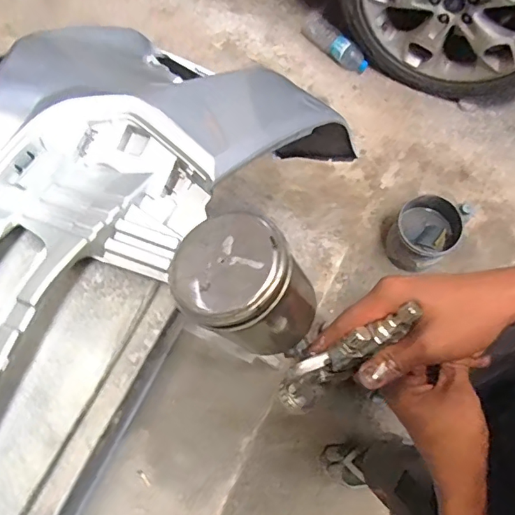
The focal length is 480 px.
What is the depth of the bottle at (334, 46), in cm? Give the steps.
Edge pixels: (305, 19), (365, 69)
Actual span ≈ 26.6 cm
Apparent span = √((365 - 305)² + (69 - 19)²) = 78 px
Depth = focal length × actual span / apparent span = 480 × 26.6 / 78 = 163.7 cm
